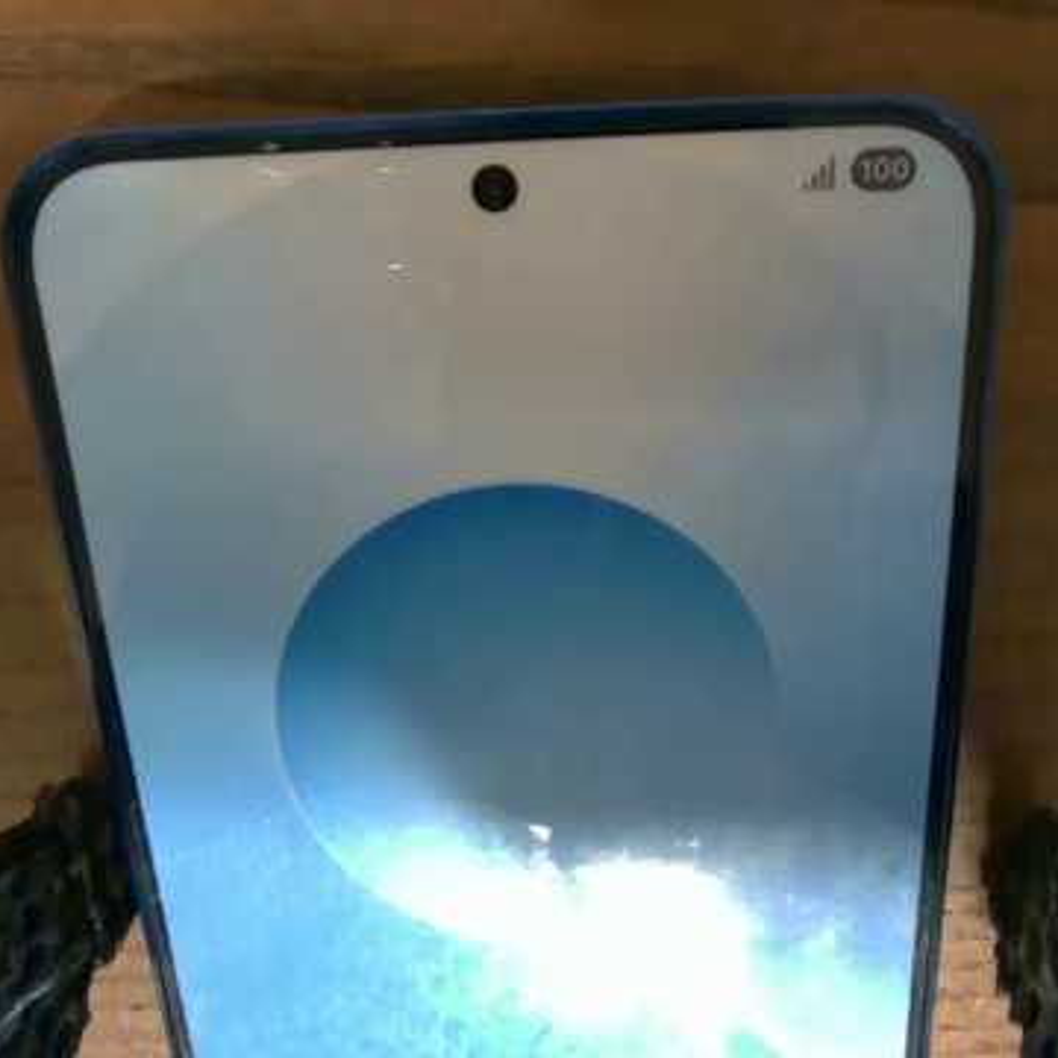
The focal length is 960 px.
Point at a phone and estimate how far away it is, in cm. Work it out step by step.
Pixel: (509, 383)
Endpoints: (74, 578), (971, 578)
Apparent size = 971 - 74 = 897 px
Actual size ~ 7.4 cm
Depth = focal length * actual size / apparent size = 960 * 7.4 / 897 = 7.9 cm
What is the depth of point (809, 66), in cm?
7.4
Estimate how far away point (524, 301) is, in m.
0.071
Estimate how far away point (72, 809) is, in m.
0.091
